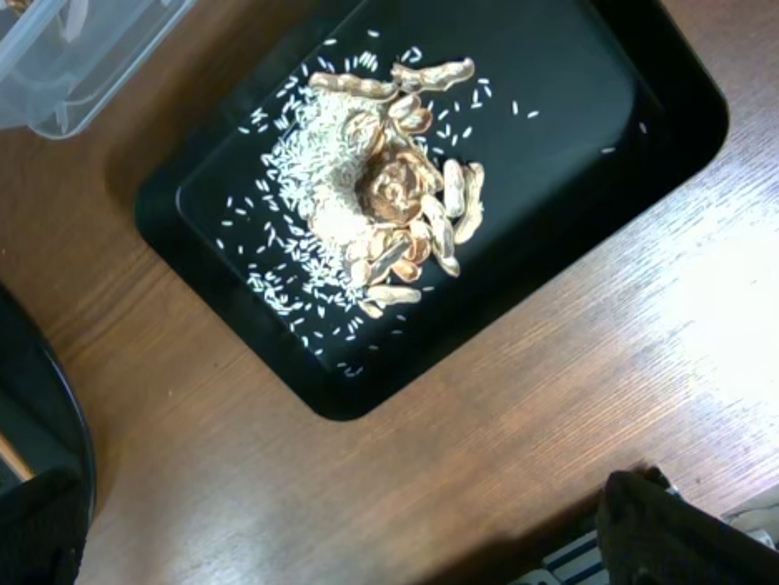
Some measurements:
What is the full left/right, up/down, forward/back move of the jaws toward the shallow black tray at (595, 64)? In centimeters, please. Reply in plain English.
The arm brings its fingertips to the shallow black tray at (595, 64) by translating the gripper 13.5 cm to the right, 6.6 cm up and 24.2 cm forward.
